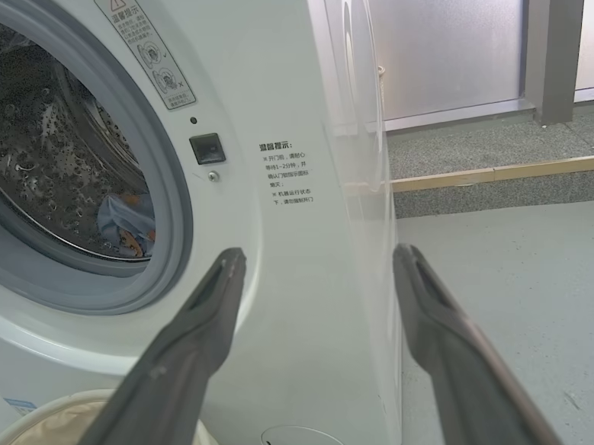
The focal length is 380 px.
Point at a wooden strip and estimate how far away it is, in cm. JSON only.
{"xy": [521, 170], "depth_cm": 91.3}
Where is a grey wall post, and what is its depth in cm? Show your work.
Pixel: (555, 67)
Edges: (526, 25), (580, 28)
Span in the image = √((580 - 526)² + (28 - 25)²) = 54 px
True span ≈ 14.4 cm
Distance from the camera = focal length × true span / span in the image = 380 × 14.4 / 54 = 101.3 cm
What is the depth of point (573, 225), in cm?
86.5
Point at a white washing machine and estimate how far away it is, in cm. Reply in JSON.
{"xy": [122, 73], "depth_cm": 26.2}
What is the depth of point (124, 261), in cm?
46.2
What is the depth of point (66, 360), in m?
0.454
